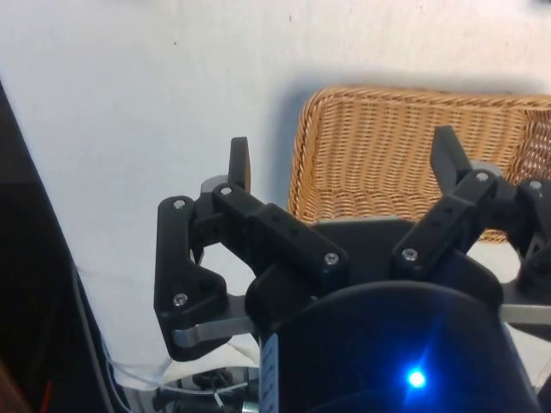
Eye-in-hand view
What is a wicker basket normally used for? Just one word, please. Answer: Storage
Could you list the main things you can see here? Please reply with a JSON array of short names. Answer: ["robot gripper", "wicker basket", "white table surface", "cables", "blue light"]
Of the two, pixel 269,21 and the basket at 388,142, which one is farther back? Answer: basket at 388,142
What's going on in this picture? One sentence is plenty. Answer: A black two-fingered robot gripper with a glowing blue light is held open above a white surface, with an empty-looking woven basket nearby.
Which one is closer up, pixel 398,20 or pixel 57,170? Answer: pixel 398,20
